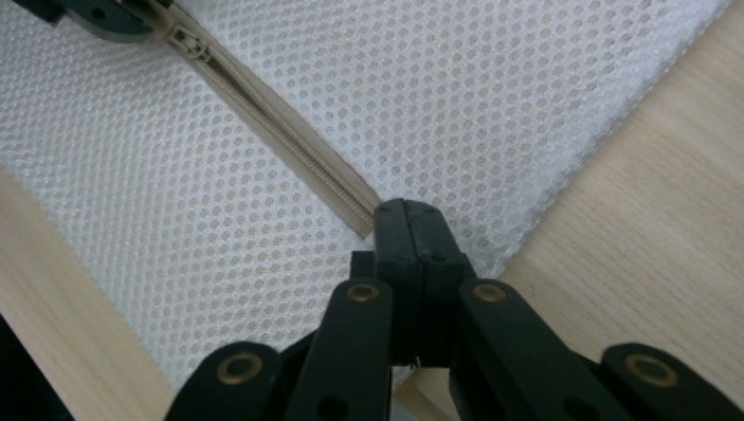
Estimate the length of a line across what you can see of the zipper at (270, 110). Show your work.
Actual size ≈ 1.3 cm
Endpoints: (253, 128), (282, 99)
Apparent size = √((282 - 253)² + (128 - 99)²) = 41 px
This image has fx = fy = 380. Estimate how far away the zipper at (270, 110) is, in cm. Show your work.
Depth = focal length × actual size / apparent size = 380 × 1.3 / 41 = 12.0 cm
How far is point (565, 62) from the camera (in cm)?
10.9
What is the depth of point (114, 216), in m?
0.13
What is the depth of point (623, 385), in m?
0.05
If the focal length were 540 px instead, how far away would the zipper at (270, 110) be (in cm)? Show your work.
Depth = focal length × actual size / apparent size = 540 × 1.3 / 41 = 17.1 cm
